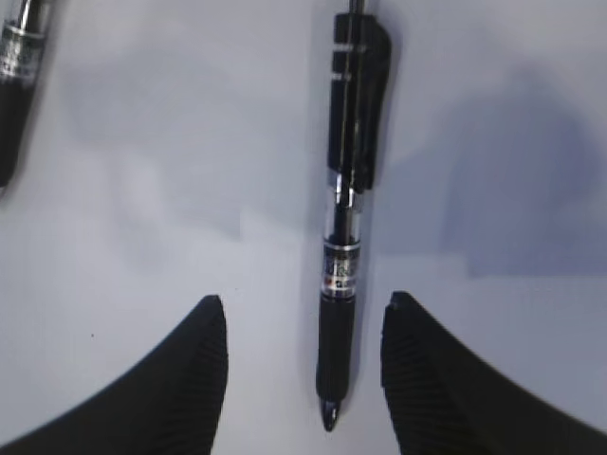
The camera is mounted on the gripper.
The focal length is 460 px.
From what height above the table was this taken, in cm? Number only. 14
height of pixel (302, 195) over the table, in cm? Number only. 0
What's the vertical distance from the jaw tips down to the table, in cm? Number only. 4
